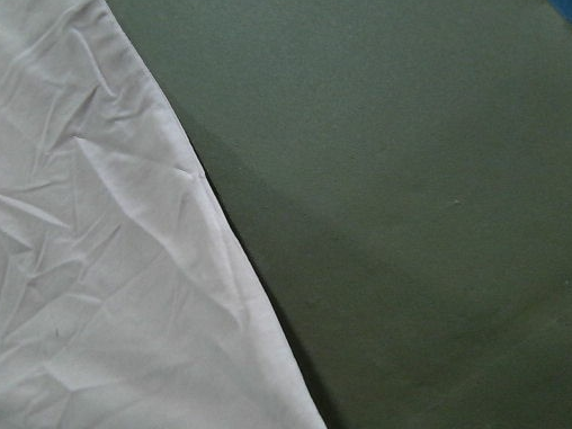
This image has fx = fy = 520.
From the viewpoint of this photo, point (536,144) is 217 mm away.
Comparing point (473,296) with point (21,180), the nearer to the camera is point (473,296).
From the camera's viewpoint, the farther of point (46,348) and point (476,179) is point (46,348).
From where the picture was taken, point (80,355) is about 254 mm away.
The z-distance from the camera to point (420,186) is 226 mm.
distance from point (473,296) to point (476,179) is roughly 50 mm
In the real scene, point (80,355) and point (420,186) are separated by 180 mm, point to point.
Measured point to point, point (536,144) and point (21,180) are 250 mm apart.
